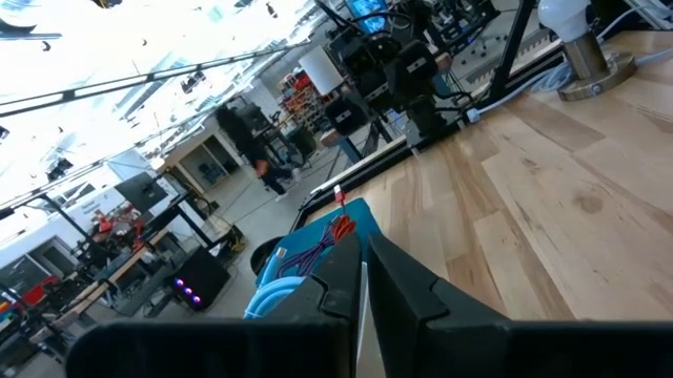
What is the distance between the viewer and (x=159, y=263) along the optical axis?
3.496 metres

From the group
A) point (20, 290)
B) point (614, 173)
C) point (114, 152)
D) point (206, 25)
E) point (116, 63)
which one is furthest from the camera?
point (206, 25)

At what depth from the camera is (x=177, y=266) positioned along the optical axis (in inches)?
136.18

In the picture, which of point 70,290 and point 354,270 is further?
point 70,290

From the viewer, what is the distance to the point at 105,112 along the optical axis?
4.335 metres

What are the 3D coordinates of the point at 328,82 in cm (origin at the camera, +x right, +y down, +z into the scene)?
(-6.2, -66.6, 205.8)

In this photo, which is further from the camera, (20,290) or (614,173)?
(20,290)

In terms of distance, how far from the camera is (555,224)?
1.114 ft

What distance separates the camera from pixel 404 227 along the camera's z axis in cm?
52.7

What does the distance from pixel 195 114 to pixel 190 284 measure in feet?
8.869

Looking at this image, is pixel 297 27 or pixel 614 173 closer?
pixel 614 173

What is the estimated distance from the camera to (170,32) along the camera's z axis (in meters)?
4.503

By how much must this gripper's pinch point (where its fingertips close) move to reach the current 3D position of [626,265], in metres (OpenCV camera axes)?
(0.214, 0.038, 0.152)

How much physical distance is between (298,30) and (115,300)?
427.6cm

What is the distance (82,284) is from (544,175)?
12.963ft

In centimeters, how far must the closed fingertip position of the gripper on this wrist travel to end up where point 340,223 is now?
30.4

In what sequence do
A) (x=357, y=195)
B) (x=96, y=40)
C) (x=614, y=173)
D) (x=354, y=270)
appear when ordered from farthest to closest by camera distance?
1. (x=96, y=40)
2. (x=357, y=195)
3. (x=614, y=173)
4. (x=354, y=270)

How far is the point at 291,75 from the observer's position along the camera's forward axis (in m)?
5.410

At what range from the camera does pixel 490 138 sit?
58.9cm

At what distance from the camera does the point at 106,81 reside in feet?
12.262

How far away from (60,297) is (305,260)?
146.45 inches

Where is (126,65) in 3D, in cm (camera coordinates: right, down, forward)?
(-257.0, -153.9, 408.5)

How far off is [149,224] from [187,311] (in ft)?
3.617

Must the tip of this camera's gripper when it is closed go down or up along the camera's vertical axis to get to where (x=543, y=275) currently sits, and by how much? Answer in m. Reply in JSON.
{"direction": "down", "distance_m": 0.056}

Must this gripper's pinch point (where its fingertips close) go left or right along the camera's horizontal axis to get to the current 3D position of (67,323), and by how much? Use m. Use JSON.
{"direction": "left", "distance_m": 2.297}

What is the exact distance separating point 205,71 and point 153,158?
1.482 metres

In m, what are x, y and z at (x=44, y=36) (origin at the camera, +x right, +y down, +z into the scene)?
(-2.484, -1.321, 2.847)
